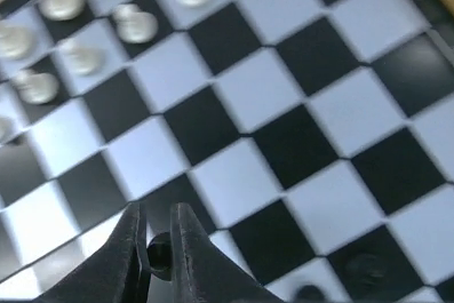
The span of the white square at pixel <356, 110> from edge to edge is 1.3 inches.
The white square at pixel <356, 110> is at a depth of 8.8 inches.
